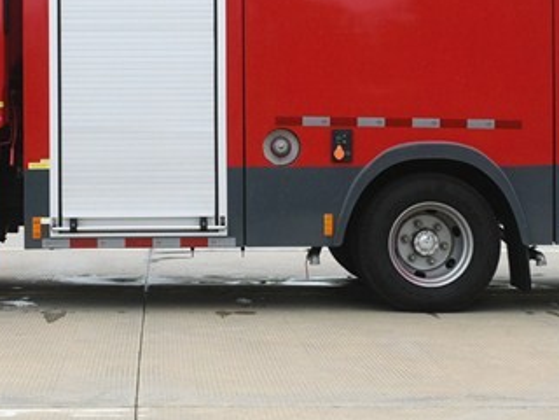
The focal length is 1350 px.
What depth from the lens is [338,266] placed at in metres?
12.9

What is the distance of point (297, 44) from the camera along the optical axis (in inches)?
378

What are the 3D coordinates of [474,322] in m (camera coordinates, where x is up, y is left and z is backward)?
(-0.77, -1.34, -9.58)

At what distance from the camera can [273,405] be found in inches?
271

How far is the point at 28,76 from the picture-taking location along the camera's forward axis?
31.1 feet

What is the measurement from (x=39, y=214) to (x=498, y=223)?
336 centimetres

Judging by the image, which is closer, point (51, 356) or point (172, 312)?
point (51, 356)

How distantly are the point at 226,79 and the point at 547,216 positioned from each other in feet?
8.15

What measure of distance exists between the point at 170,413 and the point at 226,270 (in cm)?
598

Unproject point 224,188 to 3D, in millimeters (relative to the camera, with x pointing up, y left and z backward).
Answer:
(156, 394, -9652)

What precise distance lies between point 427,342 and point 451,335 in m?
0.33

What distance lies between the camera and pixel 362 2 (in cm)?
960

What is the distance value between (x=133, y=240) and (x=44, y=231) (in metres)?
0.64

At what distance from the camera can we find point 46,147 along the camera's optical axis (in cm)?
953

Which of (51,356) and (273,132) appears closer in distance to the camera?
(51,356)

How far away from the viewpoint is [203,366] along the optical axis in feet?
25.7

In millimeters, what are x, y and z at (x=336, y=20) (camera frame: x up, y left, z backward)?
(1351, -406, -9593)

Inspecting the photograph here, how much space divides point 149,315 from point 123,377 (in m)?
2.21

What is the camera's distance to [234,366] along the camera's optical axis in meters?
7.88

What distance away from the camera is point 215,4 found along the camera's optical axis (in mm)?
9536

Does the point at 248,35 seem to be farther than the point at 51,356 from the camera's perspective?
Yes
